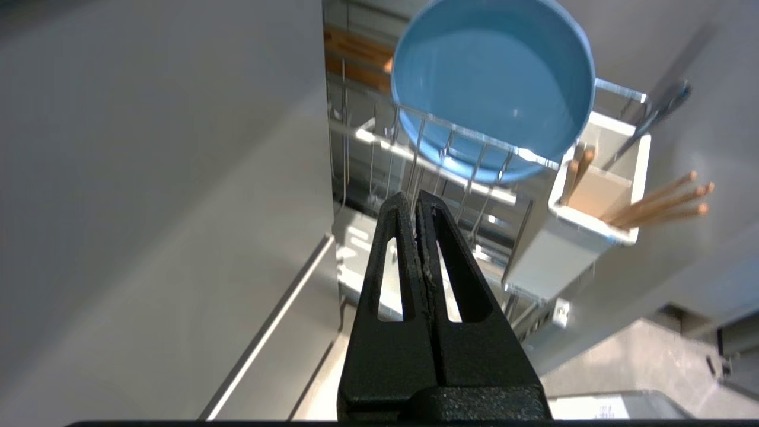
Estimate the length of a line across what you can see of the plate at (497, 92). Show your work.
Actual span ≈ 20.6 cm
Endpoints: (392, 92), (595, 92)
Apparent span = 595 - 392 = 203 px
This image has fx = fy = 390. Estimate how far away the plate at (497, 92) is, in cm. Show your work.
Depth = focal length · actual span / apparent span = 390 · 20.6 / 203 = 39.6 cm
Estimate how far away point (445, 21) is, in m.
0.398
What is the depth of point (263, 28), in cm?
24.2
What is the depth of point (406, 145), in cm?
49.3
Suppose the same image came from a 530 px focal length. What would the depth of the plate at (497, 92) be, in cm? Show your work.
Depth = focal length · actual span / apparent span = 530 · 20.6 / 203 = 53.8 cm
